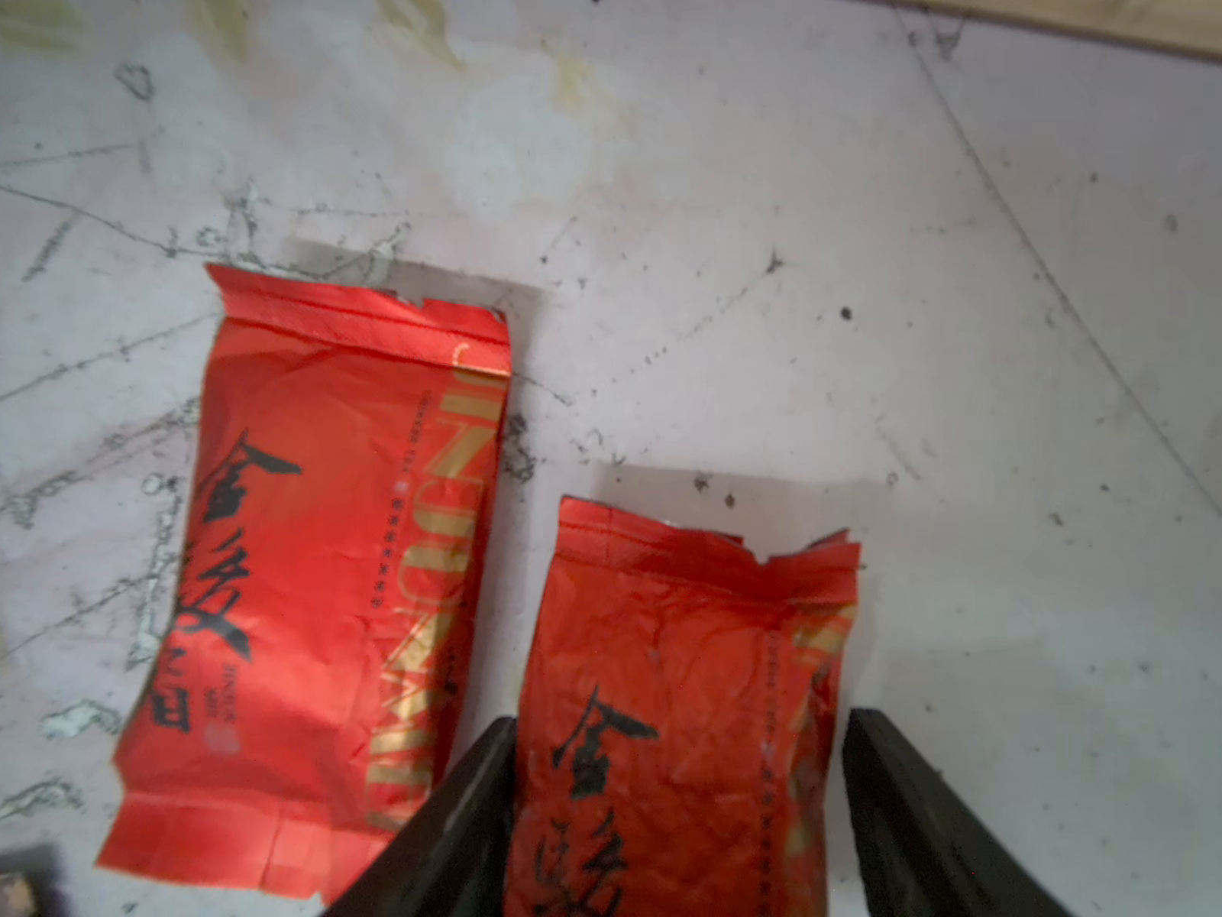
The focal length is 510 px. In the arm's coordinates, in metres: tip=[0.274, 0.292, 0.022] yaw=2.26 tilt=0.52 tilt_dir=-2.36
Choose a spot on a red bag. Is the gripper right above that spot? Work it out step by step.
Red bag: pixel (677, 724)
Spot straight below the gripper: (685, 741)
Error right in the image ≈ 0.000 m
Error up in the image ≈ 0.011 m
Image right, in the arm's axes = (cos(yaw), sin(yaw)) = (cos(2.26), sin(2.26)) = (-0.636, 0.772)
Image up, in the arm's axes = (-sin(yaw), cos(yaw)) = (-0.772, -0.636)
Move = error right · image right + error up · image up = 0.000 · (-0.636, 0.772) + 0.011 · (-0.772, -0.636) = (-0.008, -0.007) m
New position = tip + move = (0.274, 0.292) + (-0.008, -0.007) = (0.266, 0.285) m
Length of the move = √((-0.008)² + (-0.007)²) = 0.011 m
Lined up (within 0.02 m)? 0.011 < 0.02, so yes
